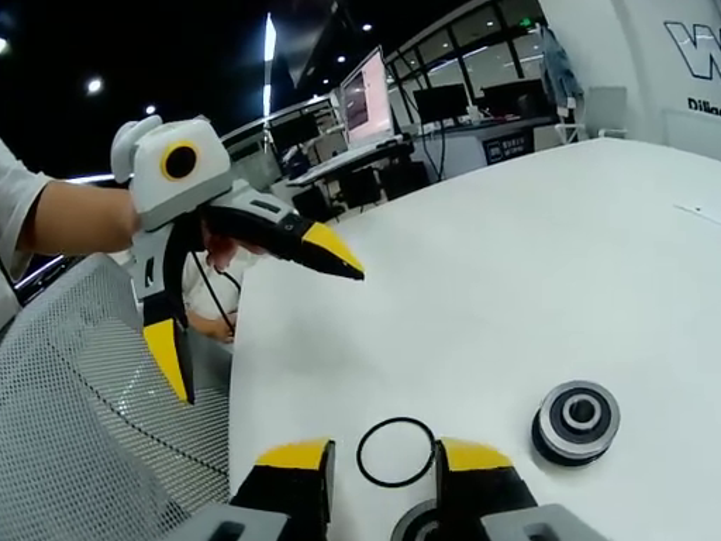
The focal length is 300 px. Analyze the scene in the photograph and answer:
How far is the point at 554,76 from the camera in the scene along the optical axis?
148.1cm

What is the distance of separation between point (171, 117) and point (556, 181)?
4777 mm

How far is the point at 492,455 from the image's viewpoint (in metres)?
0.07

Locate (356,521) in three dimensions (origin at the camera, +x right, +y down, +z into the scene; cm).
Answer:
(-0.3, 12.0, 10.6)

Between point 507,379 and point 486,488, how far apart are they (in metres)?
0.11

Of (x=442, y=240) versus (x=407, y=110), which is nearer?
(x=442, y=240)

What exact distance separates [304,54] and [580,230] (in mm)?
758

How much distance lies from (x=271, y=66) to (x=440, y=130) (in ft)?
8.37

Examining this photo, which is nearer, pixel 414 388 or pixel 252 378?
pixel 414 388

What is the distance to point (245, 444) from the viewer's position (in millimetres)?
174

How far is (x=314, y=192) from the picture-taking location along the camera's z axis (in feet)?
10.70

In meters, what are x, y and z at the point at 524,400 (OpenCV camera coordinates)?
(0.090, 0.070, 0.135)

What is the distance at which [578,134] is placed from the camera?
163.9cm

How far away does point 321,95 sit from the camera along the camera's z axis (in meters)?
4.60

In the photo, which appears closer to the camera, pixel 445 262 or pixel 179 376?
pixel 179 376

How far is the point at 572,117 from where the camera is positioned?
1.62m

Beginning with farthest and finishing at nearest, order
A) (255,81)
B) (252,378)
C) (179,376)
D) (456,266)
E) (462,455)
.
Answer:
(255,81), (456,266), (252,378), (179,376), (462,455)

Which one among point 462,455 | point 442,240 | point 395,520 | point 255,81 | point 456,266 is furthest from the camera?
point 255,81

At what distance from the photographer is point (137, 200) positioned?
0.16 metres

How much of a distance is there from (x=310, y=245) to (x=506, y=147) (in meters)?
2.09

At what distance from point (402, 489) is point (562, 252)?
0.823 feet

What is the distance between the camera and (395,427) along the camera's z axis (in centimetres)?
15.3

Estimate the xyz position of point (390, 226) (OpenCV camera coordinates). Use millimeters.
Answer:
(47, -70, 461)
